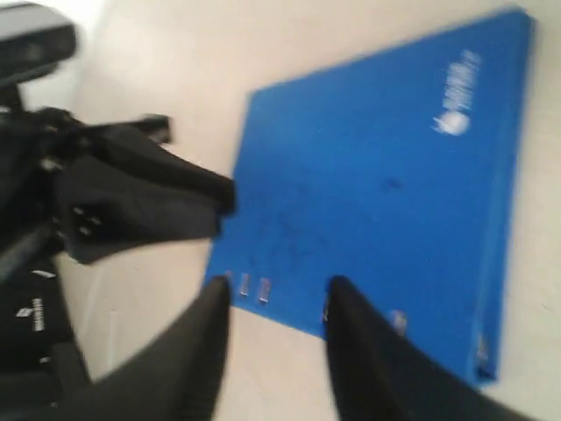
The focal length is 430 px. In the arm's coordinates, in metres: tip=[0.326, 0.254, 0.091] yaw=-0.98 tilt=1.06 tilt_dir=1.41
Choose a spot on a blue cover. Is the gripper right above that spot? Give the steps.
Blue cover: pixel (377, 166)
Going straight down, the gripper lands at: (444, 312)
Gap right in the image ≈ -0.029 m
Gap up in the image ≈ 0.069 m
Image right, in the arm's axes = (cos(yaw), sin(yaw)) = (cos(-0.98), sin(-0.98)) = (0.557, -0.830)
Image up, in the arm's axes = (-sin(yaw), cos(yaw)) = (0.830, 0.557)
Move = gap right · image right + gap up · image up = -0.029 · (0.557, -0.830) + 0.069 · (0.830, 0.557) = (0.041, 0.063) m
Goal = tip + move = (0.326, 0.254) + (0.041, 0.063) = (0.367, 0.317) m
Distance to move = √(0.041² + 0.063²) = 0.075 m
Lined up (within 0.02 m)? 0.075 ≥ 0.02, so no
